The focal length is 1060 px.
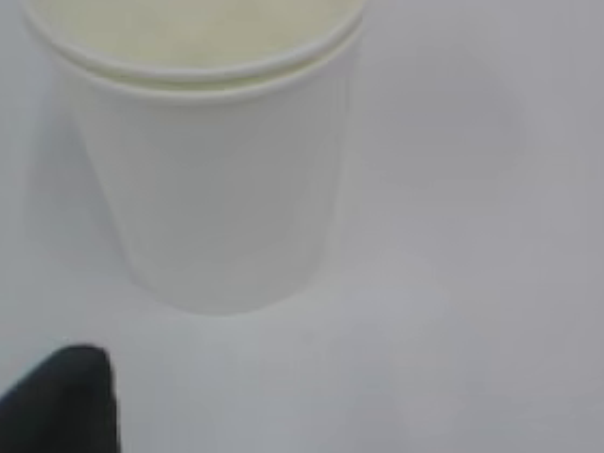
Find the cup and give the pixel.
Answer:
(206, 76)

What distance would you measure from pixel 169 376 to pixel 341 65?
92mm

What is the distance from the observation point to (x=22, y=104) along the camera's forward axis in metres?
0.332

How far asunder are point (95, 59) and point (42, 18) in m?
0.020

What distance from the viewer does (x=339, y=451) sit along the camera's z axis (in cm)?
25.3

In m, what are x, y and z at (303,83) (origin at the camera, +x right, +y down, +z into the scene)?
(0.000, -0.030, 0.219)

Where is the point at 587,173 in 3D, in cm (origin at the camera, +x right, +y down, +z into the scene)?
(8.5, -1.6, 30.9)

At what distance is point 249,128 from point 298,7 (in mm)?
41

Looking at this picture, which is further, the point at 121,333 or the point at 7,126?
the point at 7,126

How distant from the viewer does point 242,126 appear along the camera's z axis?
0.222 metres

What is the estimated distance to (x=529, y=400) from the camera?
261 mm

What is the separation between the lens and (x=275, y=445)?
0.255 meters

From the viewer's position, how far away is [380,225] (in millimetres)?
298

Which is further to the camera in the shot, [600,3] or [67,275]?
[600,3]

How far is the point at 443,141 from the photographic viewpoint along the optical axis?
0.319 m

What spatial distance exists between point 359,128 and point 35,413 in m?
0.230

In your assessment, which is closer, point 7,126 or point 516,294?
point 516,294

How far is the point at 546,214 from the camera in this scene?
0.299m
